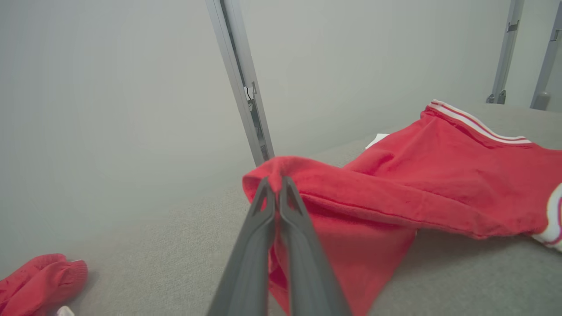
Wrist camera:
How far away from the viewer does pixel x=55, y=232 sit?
0.599 m

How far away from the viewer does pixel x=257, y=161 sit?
0.692 m

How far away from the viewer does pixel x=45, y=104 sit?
0.471 m

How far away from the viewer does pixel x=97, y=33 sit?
0.452 m

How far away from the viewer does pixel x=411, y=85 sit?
0.730 m

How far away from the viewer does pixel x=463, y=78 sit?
0.773 m

